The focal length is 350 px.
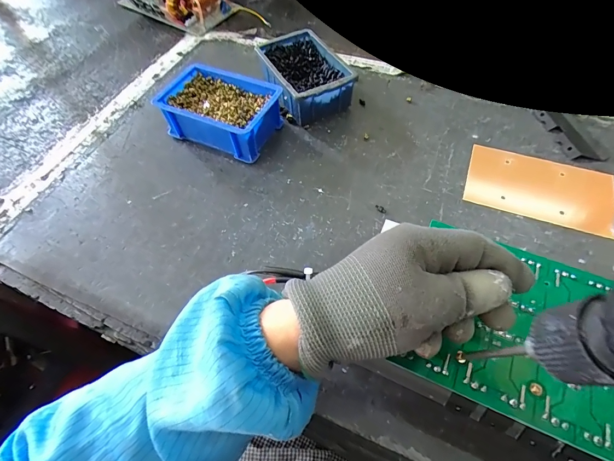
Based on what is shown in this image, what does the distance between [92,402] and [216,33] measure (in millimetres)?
666

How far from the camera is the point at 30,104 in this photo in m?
0.530

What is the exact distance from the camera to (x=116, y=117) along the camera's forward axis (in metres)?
0.513

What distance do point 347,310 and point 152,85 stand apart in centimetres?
55.1

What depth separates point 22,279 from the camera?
1.205 feet

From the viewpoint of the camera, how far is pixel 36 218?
399 millimetres

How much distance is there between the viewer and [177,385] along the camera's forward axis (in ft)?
0.626

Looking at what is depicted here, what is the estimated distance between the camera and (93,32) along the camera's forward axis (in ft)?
2.221

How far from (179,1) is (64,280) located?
0.598 meters

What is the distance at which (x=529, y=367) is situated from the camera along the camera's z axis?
22.2cm

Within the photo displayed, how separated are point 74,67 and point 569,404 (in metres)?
0.795

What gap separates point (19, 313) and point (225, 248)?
1.154 feet

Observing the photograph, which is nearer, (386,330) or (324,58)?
(386,330)

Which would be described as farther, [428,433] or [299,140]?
[299,140]

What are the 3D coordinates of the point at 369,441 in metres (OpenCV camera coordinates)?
(0.050, 0.167, 0.274)

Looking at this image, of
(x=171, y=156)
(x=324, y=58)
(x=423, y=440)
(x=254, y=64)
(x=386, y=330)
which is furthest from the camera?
(x=254, y=64)

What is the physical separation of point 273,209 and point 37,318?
16.90 inches

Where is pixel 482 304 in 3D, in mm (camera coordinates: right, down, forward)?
(100, 42, 197)

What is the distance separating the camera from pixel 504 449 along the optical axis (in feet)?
0.880

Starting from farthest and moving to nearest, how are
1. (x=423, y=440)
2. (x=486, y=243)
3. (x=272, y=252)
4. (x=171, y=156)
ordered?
(x=171, y=156)
(x=272, y=252)
(x=423, y=440)
(x=486, y=243)

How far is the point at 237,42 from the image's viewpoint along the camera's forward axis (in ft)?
2.078

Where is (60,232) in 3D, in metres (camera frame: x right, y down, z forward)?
(-0.278, 0.002, 0.389)

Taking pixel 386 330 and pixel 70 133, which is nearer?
pixel 386 330
